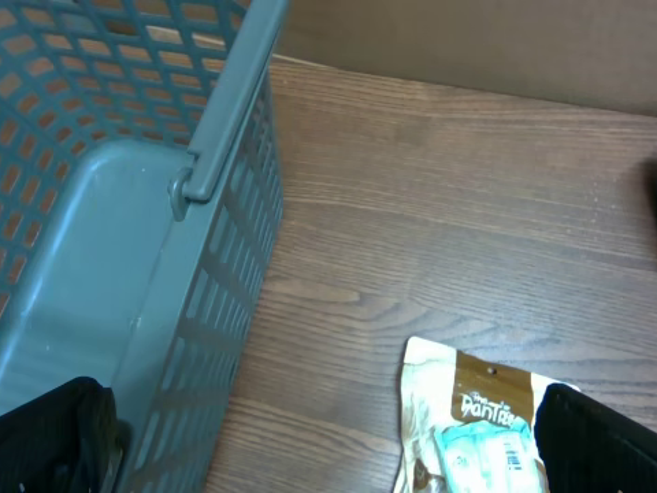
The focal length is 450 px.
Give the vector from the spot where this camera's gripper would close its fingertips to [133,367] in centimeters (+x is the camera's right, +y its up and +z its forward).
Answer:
(-6.3, -0.7, 5.4)

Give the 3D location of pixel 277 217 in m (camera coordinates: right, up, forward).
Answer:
(-0.047, 0.027, 0.407)

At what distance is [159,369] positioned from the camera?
0.493ft

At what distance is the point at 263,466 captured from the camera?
391 mm

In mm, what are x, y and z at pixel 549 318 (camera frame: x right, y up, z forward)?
(205, -67, 415)

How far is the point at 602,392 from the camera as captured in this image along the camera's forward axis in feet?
1.289

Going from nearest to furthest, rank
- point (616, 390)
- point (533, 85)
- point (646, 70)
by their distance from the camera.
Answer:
1. point (616, 390)
2. point (646, 70)
3. point (533, 85)

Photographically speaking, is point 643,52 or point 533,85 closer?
point 643,52

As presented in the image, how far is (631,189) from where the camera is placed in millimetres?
450

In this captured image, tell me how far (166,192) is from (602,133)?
0.462 metres

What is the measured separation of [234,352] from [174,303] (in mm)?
209

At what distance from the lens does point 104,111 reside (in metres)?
0.423

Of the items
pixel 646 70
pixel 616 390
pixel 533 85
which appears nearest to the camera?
pixel 616 390

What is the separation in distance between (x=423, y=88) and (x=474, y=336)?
0.278 metres

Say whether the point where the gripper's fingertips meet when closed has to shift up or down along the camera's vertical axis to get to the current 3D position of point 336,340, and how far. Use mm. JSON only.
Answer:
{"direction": "down", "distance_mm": 55}

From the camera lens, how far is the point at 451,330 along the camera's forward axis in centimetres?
41.8

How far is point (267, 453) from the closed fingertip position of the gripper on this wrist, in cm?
34.0

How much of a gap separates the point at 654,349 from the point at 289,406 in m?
0.333

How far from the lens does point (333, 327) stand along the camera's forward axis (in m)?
0.425

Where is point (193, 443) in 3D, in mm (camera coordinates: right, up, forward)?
(-88, -127, 284)

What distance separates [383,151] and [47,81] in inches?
12.67

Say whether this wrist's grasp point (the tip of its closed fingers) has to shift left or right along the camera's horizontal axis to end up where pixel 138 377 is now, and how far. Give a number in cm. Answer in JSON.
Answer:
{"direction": "left", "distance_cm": 6.1}

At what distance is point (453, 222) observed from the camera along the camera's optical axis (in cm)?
45.1

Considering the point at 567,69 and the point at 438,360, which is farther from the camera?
the point at 567,69

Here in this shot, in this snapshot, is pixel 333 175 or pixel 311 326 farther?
pixel 333 175

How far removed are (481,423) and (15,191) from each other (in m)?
0.439

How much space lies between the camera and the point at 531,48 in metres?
0.435
